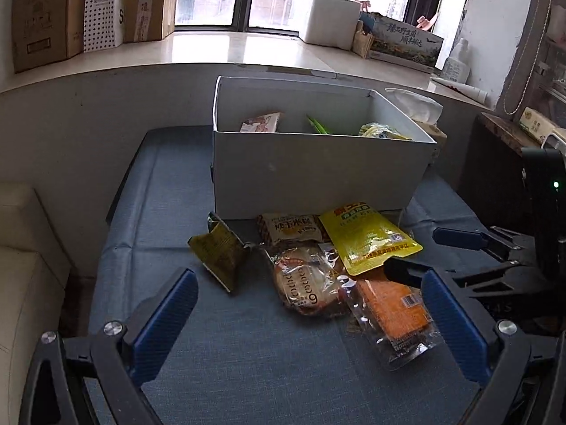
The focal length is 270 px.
Input: If the arm on the image's left takes whichever of the two is further left, which does it take, the olive-green packet at (x=221, y=252) or the orange packet at (x=392, y=305)?
Output: the olive-green packet
Input: Split the photo with one vertical cut so the yellow pouch and the olive-green packet at (x=221, y=252) land in different parts: is the olive-green packet at (x=221, y=252) in the right or left part?
Output: left
Input: Would the orange packet at (x=392, y=305) have to move rightward in the image to sit directly above or below the corn cake pack?
Output: no
